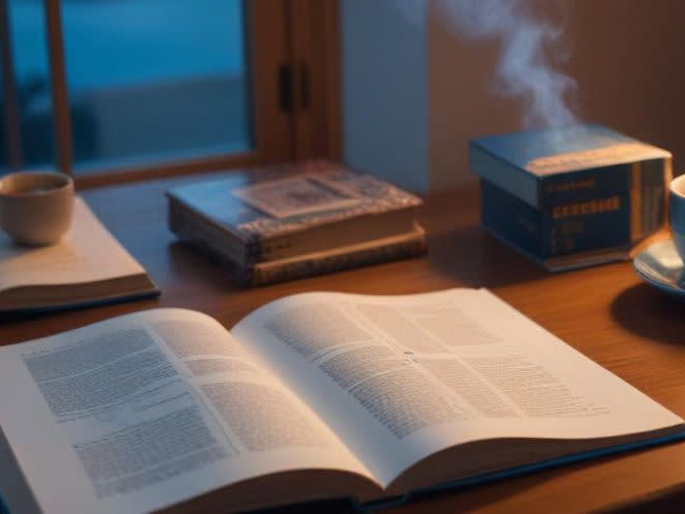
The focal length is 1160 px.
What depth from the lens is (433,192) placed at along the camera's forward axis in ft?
4.94

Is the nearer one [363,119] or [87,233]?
[87,233]

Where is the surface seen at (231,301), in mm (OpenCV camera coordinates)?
(-104, 42, 1107)

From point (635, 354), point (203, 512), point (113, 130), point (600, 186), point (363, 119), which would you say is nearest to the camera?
point (203, 512)

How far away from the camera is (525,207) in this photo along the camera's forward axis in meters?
1.20

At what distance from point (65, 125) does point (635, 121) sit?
2.60 ft

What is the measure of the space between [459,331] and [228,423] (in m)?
0.27

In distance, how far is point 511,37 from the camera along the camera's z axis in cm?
151

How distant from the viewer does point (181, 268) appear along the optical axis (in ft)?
3.96

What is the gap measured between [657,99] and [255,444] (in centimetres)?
110

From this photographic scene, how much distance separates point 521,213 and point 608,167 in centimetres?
11

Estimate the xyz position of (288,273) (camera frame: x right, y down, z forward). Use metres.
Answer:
(-0.05, 0.02, 1.16)

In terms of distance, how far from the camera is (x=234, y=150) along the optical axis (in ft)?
5.56

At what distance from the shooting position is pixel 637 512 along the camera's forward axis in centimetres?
73

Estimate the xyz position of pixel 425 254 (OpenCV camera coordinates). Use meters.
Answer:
(0.09, 0.00, 1.23)

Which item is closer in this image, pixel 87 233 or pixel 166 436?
pixel 166 436

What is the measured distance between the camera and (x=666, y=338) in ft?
3.23

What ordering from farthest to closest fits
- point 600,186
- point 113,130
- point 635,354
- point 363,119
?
point 113,130 > point 363,119 > point 600,186 > point 635,354

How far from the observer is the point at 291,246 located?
3.81 feet

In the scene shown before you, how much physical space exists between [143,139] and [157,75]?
0.93 meters

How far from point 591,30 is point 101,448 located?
3.30 ft

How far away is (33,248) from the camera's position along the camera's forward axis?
1182 millimetres

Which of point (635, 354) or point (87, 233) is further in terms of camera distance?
point (87, 233)
